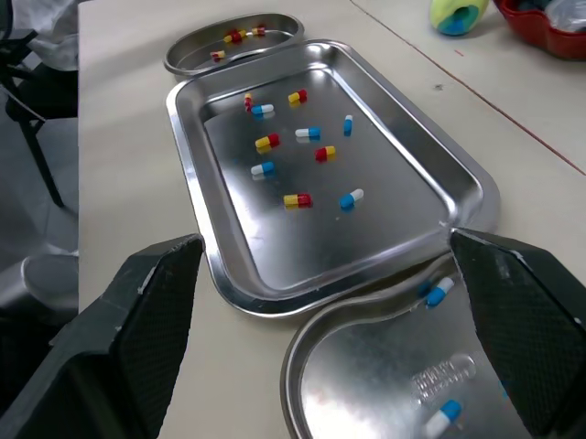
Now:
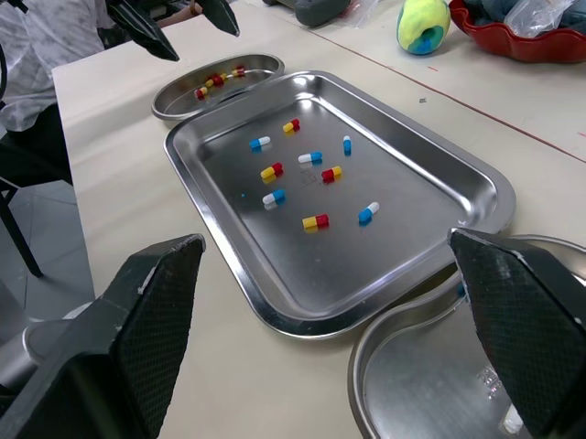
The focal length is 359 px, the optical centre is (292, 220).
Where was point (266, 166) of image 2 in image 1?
[263, 136]
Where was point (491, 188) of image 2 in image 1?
[479, 192]
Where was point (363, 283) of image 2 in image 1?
[329, 268]
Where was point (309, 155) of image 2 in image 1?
[307, 130]
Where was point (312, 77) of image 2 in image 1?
[327, 46]
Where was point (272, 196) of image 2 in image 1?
[261, 167]
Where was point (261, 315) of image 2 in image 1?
[219, 287]
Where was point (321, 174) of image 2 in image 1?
[315, 151]
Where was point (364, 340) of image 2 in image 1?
[307, 328]
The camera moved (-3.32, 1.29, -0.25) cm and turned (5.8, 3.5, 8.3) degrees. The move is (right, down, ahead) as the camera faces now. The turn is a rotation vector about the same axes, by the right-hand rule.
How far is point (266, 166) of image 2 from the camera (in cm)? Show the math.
Same point in image 1: (263, 136)
Lens distortion: small
Corrected for the turn = (263, 136) rotated by (-5.8, -3.5, -8.3) degrees = (232, 180)
Disparity in x = 232 − 266 = -34 px
Pixels from centre = 232 − 292 = -60 px
Depth = (focal length × move right − pixels from centre × move ahead) ÷ disparity = (359 × (-3.32) − (-60) × (-0.25)) ÷ (-34) = (-1191.88 − 15) ÷ (-34) = -1206.88 ÷ (-34) = 35.5 cm
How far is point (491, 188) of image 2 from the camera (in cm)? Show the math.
Same point in image 1: (479, 192)
Lens distortion: small
Corrected for the turn = (479, 192) rotated by (-5.8, -3.5, -8.3) degrees = (448, 204)
Disparity in x = 448 − 491 = -43 px
Pixels from centre = 448 − 292 = 156 px
Depth = (focal length × move right − pixels from centre × move ahead) ÷ disparity = (359 × (-3.32) − 156 × (-0.25)) ÷ (-43) = (-1191.88 − (-39)) ÷ (-43) = -1152.88 ÷ (-43) = 26.8 cm
